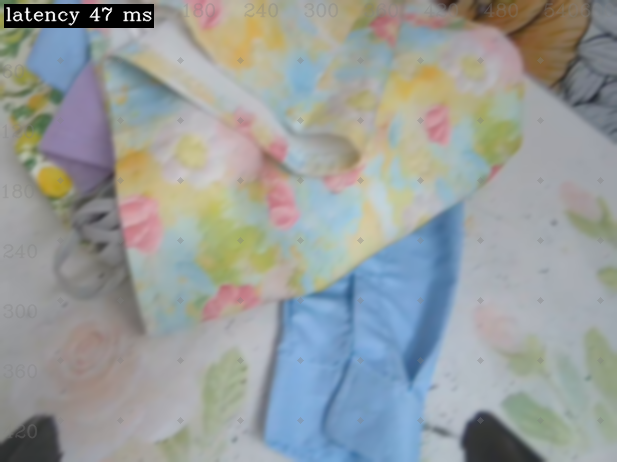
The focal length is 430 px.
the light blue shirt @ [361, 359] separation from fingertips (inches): 8.6
